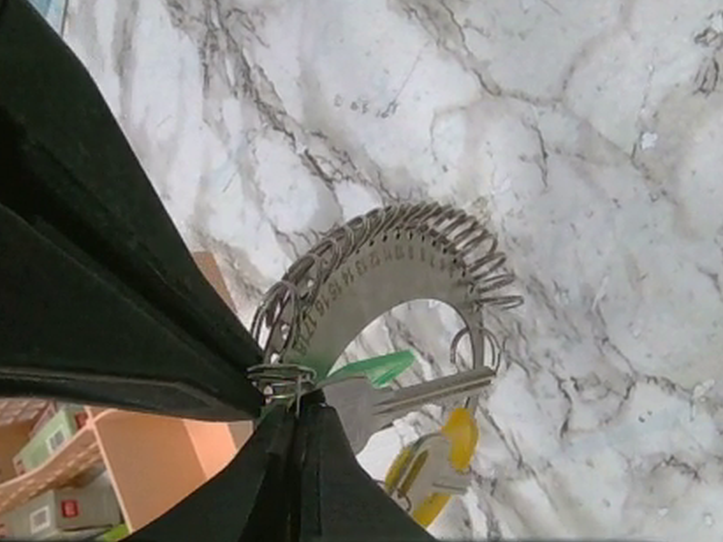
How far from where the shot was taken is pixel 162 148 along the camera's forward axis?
0.492 metres

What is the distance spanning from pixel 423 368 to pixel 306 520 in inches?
10.99

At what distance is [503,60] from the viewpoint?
0.323 meters

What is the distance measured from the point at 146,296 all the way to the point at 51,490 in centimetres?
49.2

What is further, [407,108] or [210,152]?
[210,152]

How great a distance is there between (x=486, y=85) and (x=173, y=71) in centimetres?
24.4

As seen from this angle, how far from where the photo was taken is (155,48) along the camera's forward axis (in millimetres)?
489

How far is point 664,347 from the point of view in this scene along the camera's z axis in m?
0.283

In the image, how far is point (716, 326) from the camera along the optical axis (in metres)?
0.270

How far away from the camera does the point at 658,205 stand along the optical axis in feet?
0.926

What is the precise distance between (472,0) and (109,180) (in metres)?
0.266

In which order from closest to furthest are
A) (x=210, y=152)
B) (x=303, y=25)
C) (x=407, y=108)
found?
(x=407, y=108), (x=303, y=25), (x=210, y=152)

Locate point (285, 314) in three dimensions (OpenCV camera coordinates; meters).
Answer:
(-0.018, 0.010, 0.163)

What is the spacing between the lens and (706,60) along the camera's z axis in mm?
270

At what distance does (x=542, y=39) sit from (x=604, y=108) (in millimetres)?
42

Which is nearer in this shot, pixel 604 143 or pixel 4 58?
pixel 4 58

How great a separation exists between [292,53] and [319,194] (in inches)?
3.24

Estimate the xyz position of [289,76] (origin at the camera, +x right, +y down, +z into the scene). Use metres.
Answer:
(-0.042, -0.111, 0.409)

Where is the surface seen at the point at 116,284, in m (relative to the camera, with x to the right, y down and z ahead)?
(-0.037, 0.002, 0.103)

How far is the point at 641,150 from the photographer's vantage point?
28.6 cm

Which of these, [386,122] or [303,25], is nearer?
[386,122]

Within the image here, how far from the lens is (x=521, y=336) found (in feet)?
1.059

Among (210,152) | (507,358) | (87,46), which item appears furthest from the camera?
(87,46)
